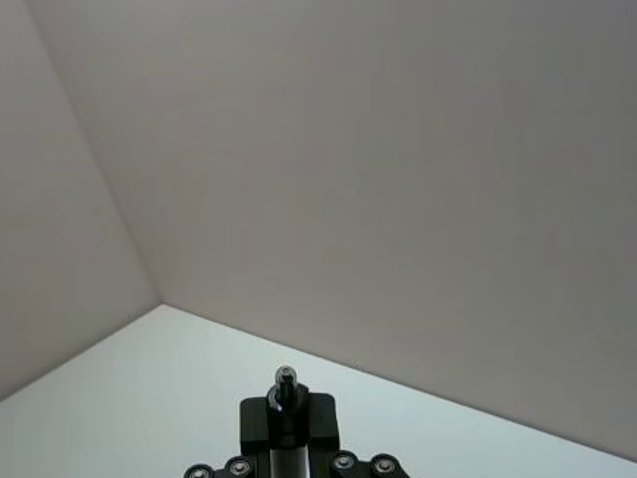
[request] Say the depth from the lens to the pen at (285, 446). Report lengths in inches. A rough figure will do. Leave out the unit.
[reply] 6
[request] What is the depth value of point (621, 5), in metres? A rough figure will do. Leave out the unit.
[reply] 0.31
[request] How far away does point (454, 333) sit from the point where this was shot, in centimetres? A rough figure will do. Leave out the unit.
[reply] 52
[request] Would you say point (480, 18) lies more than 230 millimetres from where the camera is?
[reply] Yes
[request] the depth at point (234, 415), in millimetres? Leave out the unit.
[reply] 646
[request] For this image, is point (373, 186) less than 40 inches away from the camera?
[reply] Yes
